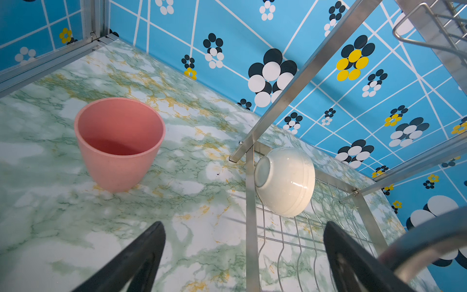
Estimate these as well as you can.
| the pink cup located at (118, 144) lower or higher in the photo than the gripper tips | higher |
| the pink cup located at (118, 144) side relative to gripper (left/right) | left |
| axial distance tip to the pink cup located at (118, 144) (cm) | 14 |
